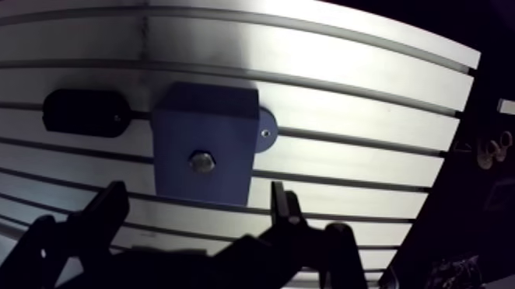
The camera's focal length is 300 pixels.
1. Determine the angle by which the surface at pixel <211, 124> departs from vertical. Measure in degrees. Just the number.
86
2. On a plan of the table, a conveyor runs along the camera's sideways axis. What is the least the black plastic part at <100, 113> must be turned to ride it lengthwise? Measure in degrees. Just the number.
8
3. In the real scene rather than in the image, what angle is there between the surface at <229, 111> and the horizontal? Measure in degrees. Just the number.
89
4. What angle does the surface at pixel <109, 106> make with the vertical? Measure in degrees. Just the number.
74
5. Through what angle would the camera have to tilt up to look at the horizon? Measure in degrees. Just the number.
62
